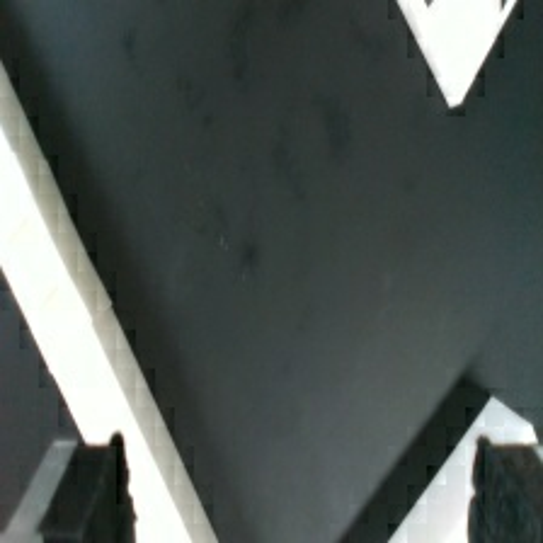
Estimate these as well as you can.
camera distance: the spot at pixel x=166, y=35 less than the white strip at x=73, y=292?
No
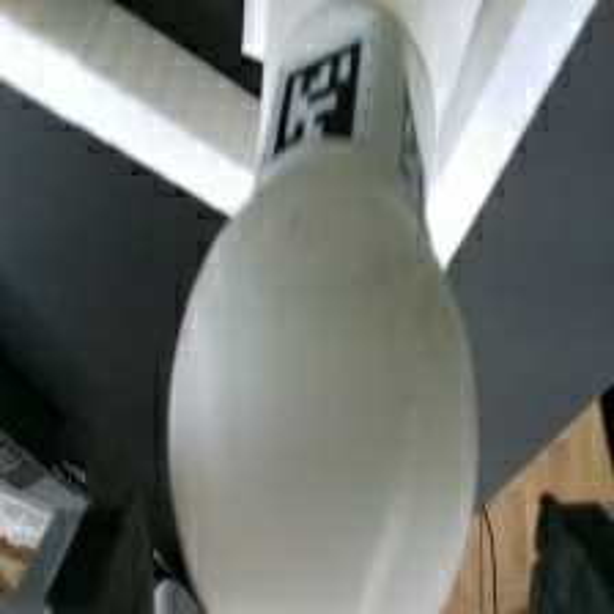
camera distance: the bulb at x=316, y=357 less than the spot at pixel x=26, y=102?
Yes
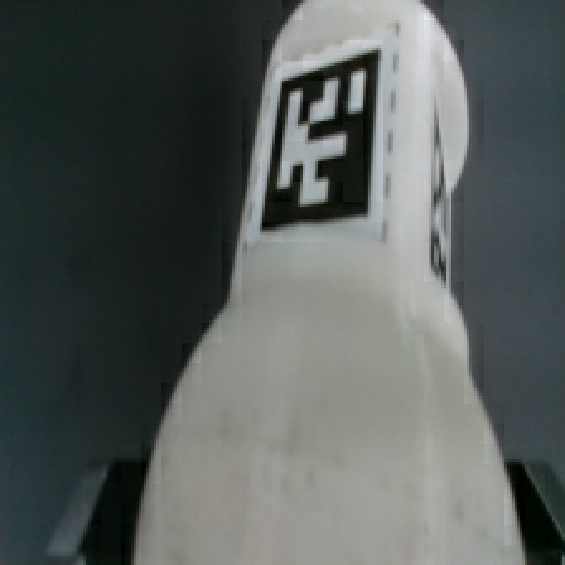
camera distance: the spot at pixel x=551, y=71 less than the spot at pixel x=119, y=414?
No
